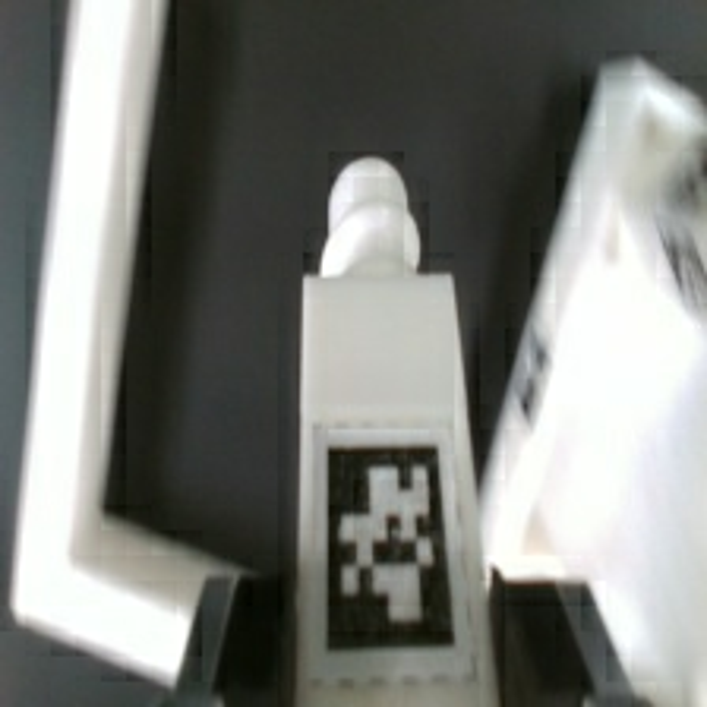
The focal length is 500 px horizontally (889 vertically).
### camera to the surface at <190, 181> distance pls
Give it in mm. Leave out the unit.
225

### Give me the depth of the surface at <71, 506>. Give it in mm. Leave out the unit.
228

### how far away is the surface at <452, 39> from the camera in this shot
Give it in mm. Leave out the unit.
219

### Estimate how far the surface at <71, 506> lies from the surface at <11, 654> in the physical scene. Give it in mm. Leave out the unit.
72

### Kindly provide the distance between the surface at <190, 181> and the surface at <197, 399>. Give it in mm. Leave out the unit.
57

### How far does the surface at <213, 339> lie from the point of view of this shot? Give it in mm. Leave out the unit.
234

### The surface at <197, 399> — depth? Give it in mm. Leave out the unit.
237

